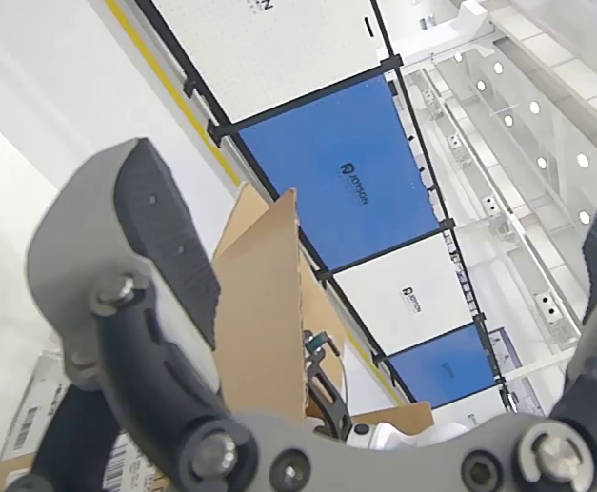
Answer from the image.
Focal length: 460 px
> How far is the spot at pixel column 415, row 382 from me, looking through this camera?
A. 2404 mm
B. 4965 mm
B
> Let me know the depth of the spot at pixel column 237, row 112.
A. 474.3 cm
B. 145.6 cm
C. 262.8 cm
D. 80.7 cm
C
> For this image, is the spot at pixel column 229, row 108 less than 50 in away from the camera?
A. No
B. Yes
A
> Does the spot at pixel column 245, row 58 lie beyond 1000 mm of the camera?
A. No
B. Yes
B
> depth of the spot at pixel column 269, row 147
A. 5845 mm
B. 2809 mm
B
